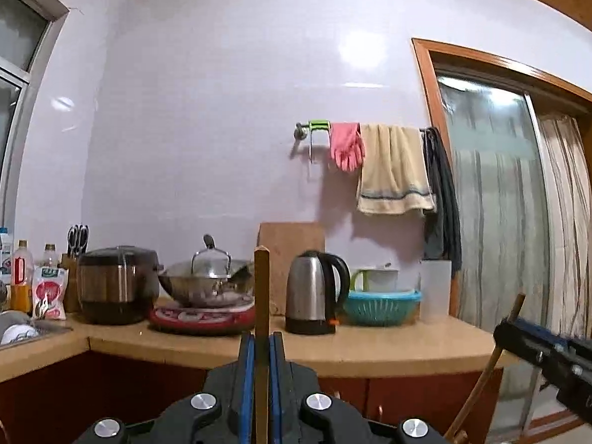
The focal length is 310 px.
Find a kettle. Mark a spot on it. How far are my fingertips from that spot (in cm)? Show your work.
Where the fingertips would meet: at (262, 346), depth ≈ 13.1 cm
Kettle: at (313, 305), depth ≈ 83.5 cm
Ahead = object depth - fingertip depth = 83.5 - 13.1 = 70.4 cm
Right of the fingertips ≈ 13.9 cm
Down from the fingertips ≈ 7.3 cm
Distance = √(ahead² + right² + down²) = √(70.4² + 13.9² + 7.3²) = 72.1 cm
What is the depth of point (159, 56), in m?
1.327
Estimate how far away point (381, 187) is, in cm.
107.3
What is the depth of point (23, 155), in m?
0.976
